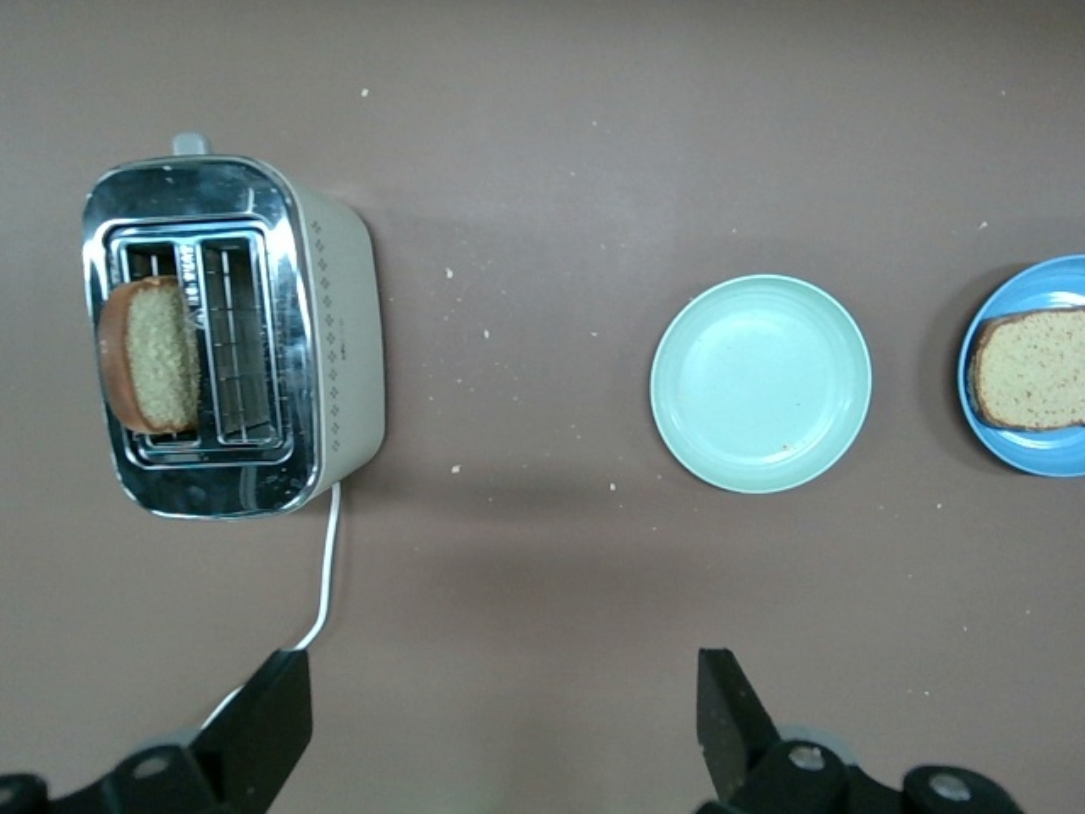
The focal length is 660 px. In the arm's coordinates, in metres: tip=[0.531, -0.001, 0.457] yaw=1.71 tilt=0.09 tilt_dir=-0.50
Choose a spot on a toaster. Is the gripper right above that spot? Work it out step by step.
Toaster: at (268, 258)
Spot straight below the gripper: (563, 401)
Error right in the picture ≈ -0.189 m
Error up in the picture ≈ 0.123 m
Picture right, in the arm's axes = (cos(yaw), sin(yaw)) = (cos(1.71), sin(1.71)) = (-0.139, 0.990)
Picture up, in the arm's axes = (-sin(yaw), cos(yaw)) = (-0.990, -0.139)
Move = error right × picture right + error up × picture up = -0.189 × (-0.139, 0.990) + 0.123 × (-0.990, -0.139) = (-0.095, -0.204) m
New position = tip + move = (0.531, -0.001) + (-0.095, -0.204) = (0.436, -0.205) m
Distance to move = √((-0.095)² + (-0.204)²) = 0.225 m
Lined up (within 0.02 m)? 0.225 ≥ 0.02, so no
